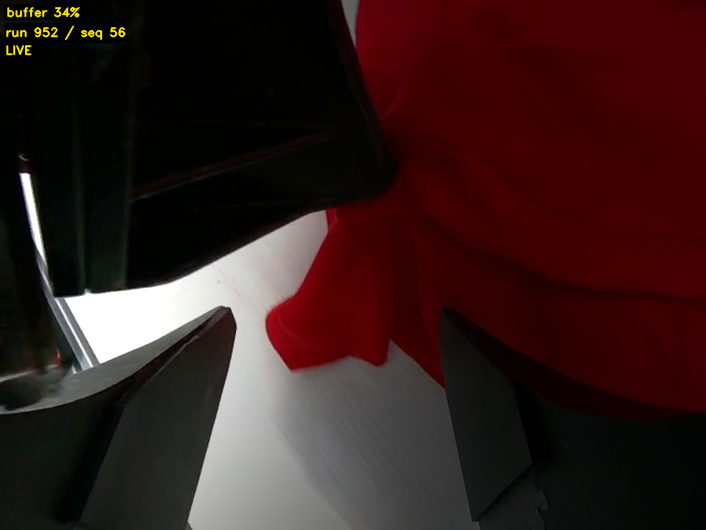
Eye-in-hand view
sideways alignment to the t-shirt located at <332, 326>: Left by 3 mm
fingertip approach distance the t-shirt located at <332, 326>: 19 mm
